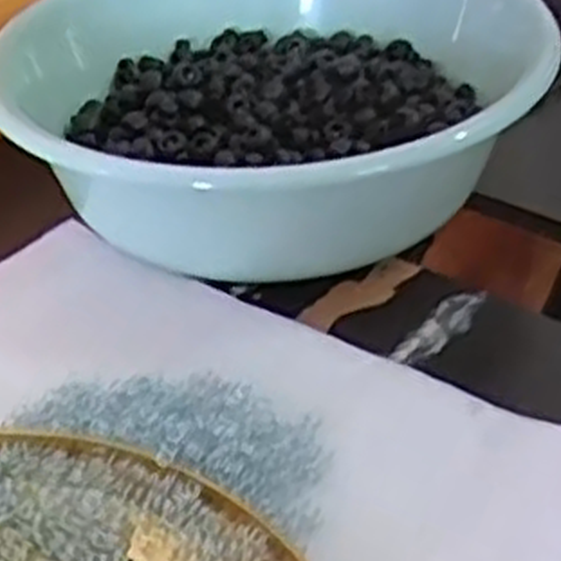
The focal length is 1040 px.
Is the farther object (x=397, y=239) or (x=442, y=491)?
(x=397, y=239)

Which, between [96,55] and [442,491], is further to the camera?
[96,55]

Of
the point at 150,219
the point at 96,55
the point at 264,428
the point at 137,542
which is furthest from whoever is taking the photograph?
the point at 96,55

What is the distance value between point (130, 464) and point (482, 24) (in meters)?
0.36

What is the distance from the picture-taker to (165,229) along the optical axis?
494 millimetres

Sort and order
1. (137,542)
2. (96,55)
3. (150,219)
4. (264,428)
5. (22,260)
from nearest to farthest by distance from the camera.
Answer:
(137,542) < (264,428) < (150,219) < (22,260) < (96,55)

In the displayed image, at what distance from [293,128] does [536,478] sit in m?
0.26

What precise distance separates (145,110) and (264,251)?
0.13 m

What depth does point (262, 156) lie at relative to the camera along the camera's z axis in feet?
1.80

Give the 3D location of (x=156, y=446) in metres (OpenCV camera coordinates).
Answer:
(-0.050, 0.067, 0.413)

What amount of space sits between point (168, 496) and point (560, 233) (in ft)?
0.93

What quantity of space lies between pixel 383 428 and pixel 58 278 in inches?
7.79

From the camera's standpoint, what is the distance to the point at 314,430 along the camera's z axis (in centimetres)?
42.5

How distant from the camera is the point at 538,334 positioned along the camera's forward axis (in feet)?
1.64

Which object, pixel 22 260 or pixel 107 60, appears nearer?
pixel 22 260

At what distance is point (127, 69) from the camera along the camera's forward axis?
65.4 centimetres

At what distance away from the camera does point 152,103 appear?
585mm

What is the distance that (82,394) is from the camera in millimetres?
452

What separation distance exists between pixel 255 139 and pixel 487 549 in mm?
268

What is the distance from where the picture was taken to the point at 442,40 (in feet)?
2.12

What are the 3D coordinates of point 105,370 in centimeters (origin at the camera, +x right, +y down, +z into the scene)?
(-8.0, 4.1, 46.7)

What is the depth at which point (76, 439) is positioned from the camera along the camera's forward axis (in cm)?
42.4

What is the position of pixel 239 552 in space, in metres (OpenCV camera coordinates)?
(-0.015, 0.101, 0.381)
